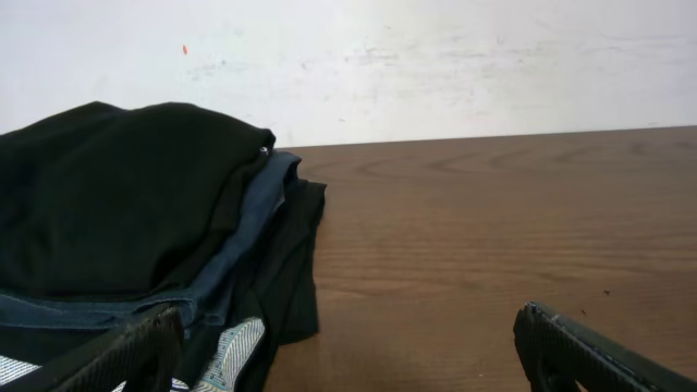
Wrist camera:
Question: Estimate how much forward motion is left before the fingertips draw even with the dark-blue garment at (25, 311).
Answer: 9 cm.

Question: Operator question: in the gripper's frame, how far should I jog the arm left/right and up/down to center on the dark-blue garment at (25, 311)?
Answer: Left 20 cm and down 9 cm.

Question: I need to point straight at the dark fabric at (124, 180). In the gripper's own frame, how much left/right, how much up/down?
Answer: Left 17 cm and down 3 cm.

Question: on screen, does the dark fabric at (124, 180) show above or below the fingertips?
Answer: Above.

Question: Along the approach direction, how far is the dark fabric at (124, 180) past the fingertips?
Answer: 17 cm.

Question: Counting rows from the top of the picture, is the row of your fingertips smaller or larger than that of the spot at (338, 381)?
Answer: Smaller.

